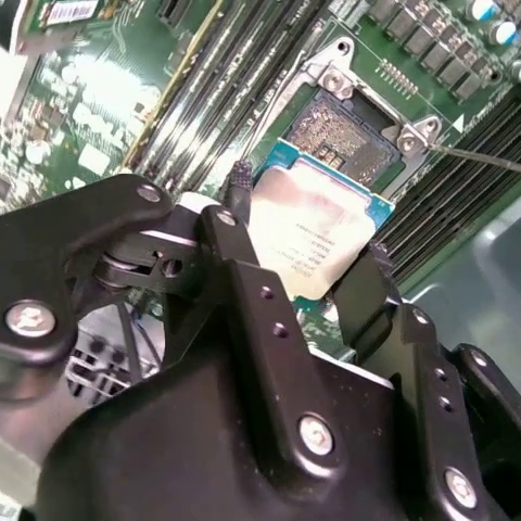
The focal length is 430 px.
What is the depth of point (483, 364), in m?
0.11
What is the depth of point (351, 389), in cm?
8.4
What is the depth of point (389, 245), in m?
0.24
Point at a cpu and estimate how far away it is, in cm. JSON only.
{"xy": [318, 232], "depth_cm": 14.3}
